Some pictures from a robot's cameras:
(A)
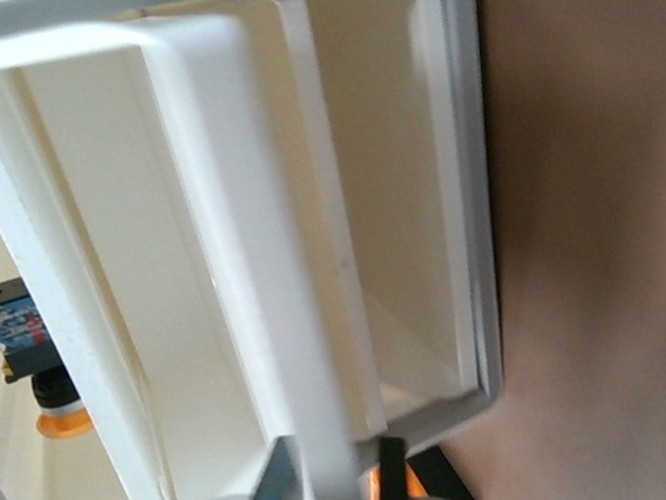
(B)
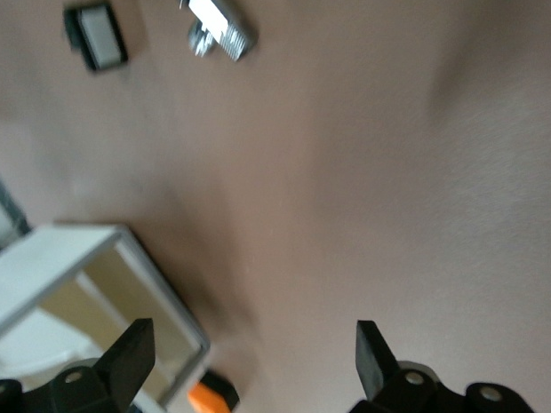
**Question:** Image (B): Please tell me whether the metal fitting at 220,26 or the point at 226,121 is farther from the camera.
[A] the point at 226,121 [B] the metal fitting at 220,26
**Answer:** A

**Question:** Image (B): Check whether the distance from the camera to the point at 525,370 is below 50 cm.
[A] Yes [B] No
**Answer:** A

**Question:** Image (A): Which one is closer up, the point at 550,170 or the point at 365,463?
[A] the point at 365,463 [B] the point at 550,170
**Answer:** B

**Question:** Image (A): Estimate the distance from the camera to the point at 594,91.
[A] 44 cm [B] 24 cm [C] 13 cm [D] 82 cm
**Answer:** B

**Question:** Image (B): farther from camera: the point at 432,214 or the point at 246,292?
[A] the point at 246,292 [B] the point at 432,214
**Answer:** A

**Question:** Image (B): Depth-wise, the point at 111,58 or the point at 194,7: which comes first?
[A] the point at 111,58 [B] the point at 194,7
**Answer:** B

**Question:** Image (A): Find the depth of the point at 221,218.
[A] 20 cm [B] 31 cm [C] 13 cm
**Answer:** C

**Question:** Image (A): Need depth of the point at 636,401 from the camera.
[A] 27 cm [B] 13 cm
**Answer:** A

